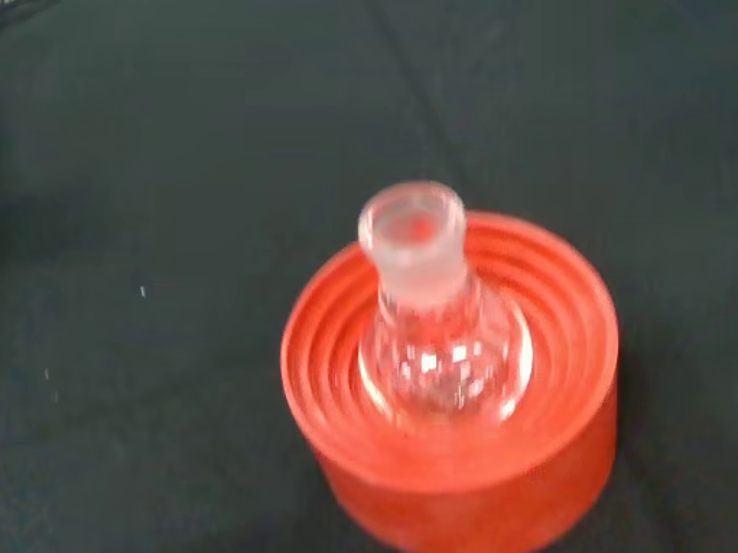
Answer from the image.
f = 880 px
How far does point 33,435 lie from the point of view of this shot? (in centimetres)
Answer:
about 31.8 centimetres
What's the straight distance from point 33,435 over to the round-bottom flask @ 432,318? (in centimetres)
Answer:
about 16.7 centimetres
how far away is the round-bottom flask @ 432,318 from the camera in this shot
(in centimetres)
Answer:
about 23.5 centimetres
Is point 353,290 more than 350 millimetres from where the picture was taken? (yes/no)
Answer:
no
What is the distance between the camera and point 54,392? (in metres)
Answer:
about 0.329 metres
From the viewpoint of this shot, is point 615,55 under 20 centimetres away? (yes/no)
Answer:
no
